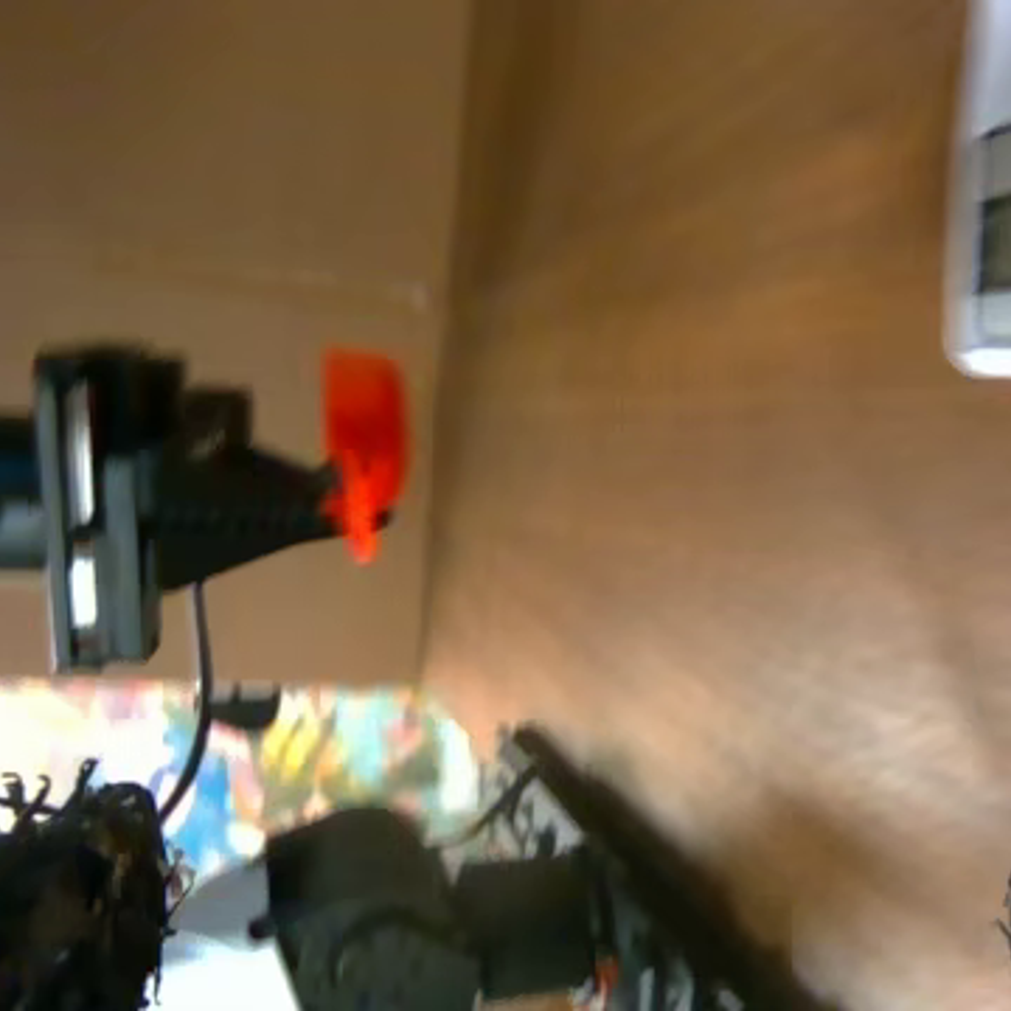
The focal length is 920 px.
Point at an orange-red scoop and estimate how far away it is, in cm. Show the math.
Location: (366, 388)
Opposite edges: (364, 351), (370, 559)
Size in the image = √((370 − 364)² + (559 − 351)²) = 208 px
Physical size ≈ 7.3 cm
Depth = focal length × physical size ÷ size in the image = 920 × 7.3 ÷ 208 = 32.3 cm
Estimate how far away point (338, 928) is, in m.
0.351
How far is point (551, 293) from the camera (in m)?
0.622
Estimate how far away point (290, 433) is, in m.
0.893
